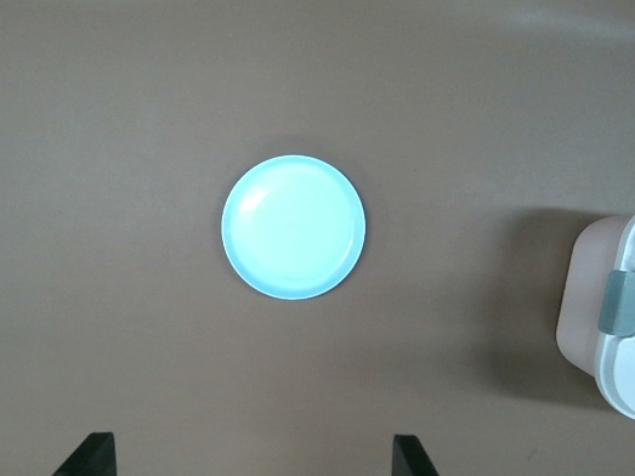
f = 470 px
Question: Do you know how wide the blue plate at x=292, y=225 is?
(A) 18.7 centimeters (B) 8.9 centimeters
Answer: (A) 18.7 centimeters

Question: Say the depth of the blue plate at x=292, y=225.
(A) 7.0 centimeters (B) 61.9 centimeters (C) 29.9 centimeters (D) 14.4 centimeters
Answer: (B) 61.9 centimeters

Question: For the log: distance between the blue plate at x=292, y=225 and the grey latch at x=622, y=305?
(A) 73.5 centimeters (B) 37.4 centimeters (C) 144.6 centimeters (D) 284.3 centimeters
Answer: (B) 37.4 centimeters

